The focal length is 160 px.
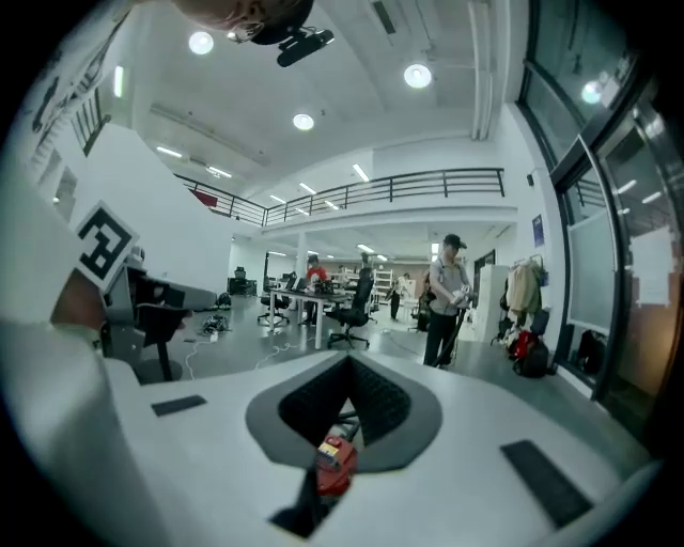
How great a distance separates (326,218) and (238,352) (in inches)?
152.58

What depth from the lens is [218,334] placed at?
2083mm

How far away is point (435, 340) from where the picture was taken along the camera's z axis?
63.89 inches

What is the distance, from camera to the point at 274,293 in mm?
2729

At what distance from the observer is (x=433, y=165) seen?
3.364 meters

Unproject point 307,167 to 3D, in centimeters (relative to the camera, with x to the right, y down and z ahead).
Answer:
(-150.8, -397.8, 548.6)

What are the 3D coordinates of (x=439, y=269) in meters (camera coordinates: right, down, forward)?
(1.010, -0.007, 1.602)

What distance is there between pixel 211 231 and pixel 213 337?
2864 millimetres

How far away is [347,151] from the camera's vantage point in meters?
4.503

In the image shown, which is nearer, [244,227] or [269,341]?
[269,341]

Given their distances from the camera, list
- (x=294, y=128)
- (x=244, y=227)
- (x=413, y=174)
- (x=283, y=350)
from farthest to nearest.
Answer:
(x=244, y=227) > (x=294, y=128) > (x=413, y=174) > (x=283, y=350)

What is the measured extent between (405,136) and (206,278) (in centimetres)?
656.0

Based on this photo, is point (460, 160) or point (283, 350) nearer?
point (283, 350)

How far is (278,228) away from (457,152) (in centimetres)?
621.6

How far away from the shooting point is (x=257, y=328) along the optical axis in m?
2.702

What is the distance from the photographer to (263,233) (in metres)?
6.302

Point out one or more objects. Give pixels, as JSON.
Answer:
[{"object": "vacuum", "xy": [333, 466]}]

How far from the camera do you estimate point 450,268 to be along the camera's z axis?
158.8cm
